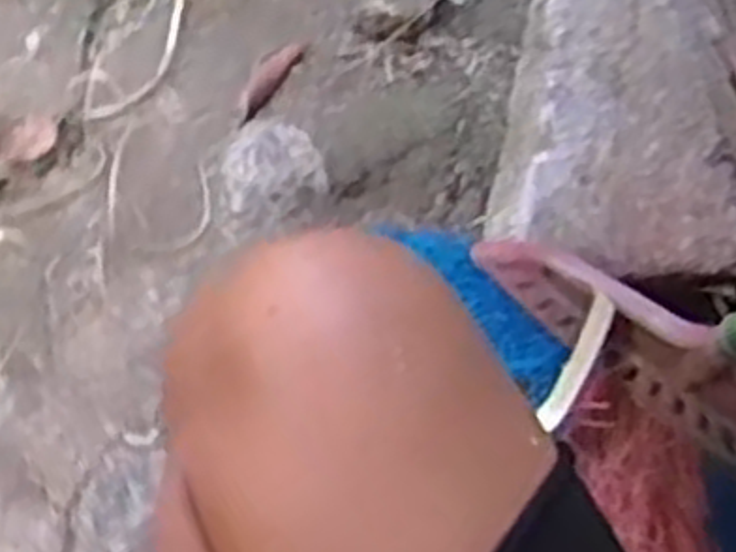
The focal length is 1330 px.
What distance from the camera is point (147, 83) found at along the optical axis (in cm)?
94.0

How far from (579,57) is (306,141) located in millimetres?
192

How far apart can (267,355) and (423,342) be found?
0.186 feet

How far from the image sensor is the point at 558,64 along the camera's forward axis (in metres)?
0.842

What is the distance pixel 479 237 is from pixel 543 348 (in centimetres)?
9.3

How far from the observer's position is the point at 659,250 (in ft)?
2.759

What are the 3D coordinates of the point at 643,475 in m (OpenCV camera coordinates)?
(0.158, 0.114, 0.804)

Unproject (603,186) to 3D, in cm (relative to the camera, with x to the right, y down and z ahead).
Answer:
(14.3, -5.6, 82.6)

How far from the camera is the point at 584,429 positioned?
81.4 cm

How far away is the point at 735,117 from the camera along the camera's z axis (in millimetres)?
834

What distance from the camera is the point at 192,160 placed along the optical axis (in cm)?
92.8

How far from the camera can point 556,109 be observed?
0.848 m

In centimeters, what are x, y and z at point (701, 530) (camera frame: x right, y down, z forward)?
(18.8, 14.2, 79.6)

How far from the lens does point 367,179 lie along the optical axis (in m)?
0.899

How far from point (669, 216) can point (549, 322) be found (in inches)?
4.02

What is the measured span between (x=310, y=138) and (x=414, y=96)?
0.290 feet

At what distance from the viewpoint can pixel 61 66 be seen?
96.1 cm
